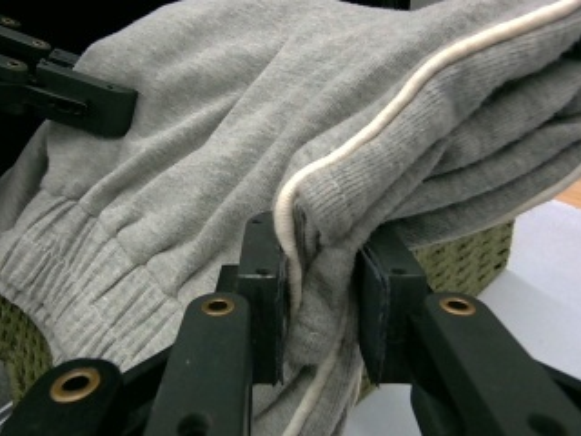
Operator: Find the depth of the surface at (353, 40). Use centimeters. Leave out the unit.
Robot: 11.2
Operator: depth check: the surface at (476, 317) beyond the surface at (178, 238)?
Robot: no
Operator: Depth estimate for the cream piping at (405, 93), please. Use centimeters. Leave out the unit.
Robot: 8.2
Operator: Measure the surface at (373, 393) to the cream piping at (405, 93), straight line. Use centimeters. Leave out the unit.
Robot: 26.8
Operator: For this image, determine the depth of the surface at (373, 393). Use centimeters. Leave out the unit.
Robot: 29.7
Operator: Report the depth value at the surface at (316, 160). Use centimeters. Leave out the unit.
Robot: 8.7
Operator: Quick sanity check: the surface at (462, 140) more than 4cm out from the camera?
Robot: yes
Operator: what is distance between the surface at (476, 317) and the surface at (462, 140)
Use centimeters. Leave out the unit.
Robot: 4.1
